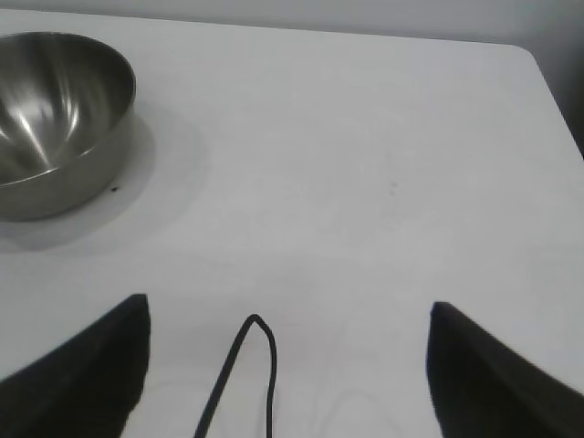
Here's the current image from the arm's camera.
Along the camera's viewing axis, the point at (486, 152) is 50 centimeters out.
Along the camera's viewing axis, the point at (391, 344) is 35 centimeters out.
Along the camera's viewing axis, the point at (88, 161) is 38 centimeters out.
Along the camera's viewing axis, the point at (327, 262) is 40 centimeters out.
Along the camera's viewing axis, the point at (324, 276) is 39 centimeters out.
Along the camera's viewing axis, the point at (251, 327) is 36 centimeters out.
